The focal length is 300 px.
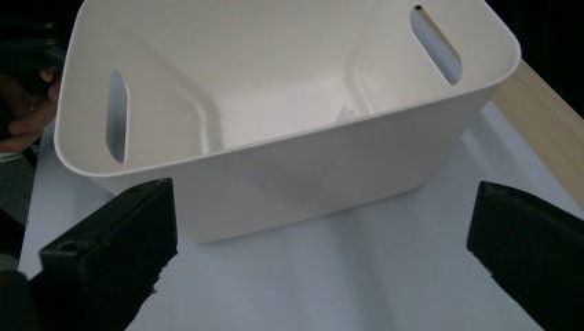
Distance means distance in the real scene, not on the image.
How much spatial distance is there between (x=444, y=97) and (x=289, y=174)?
0.301 feet

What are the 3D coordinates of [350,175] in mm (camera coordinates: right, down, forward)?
(41, 6, 204)

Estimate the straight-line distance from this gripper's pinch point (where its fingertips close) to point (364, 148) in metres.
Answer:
0.072

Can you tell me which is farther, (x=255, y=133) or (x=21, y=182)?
(x=21, y=182)

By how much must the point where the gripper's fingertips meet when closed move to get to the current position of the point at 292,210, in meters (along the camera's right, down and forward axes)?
(-0.008, 0.026, 0.122)

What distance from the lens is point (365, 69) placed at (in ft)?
1.139

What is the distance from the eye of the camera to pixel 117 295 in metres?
0.063

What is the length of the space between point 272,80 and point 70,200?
247 mm

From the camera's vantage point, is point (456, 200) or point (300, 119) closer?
point (456, 200)

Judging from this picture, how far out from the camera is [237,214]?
21.5cm

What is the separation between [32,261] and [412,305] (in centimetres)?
33.9

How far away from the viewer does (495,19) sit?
0.178 m

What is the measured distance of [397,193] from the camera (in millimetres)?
287

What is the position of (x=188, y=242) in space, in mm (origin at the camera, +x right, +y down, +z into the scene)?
(-94, 69, 274)

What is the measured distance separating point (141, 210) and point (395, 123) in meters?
0.130

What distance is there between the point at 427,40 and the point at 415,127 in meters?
0.280

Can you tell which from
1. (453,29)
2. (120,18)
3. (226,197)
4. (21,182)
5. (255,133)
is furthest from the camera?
(21,182)

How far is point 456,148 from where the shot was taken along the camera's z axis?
310 millimetres

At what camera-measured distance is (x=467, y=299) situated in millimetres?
239

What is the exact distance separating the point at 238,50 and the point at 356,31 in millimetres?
126

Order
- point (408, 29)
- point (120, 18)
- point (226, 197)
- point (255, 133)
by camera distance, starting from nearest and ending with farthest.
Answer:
point (226, 197) < point (120, 18) < point (408, 29) < point (255, 133)

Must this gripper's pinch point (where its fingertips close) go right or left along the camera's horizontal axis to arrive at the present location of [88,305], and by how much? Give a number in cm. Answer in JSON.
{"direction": "left", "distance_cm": 4.7}

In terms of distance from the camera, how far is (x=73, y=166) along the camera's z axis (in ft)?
0.478

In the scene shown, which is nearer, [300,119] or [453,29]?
[453,29]

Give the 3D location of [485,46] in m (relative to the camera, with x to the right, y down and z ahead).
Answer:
(0.124, -0.076, 0.188)

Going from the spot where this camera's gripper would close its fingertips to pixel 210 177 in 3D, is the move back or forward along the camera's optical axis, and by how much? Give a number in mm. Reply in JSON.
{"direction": "forward", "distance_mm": 47}

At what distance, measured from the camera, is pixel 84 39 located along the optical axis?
0.207 metres
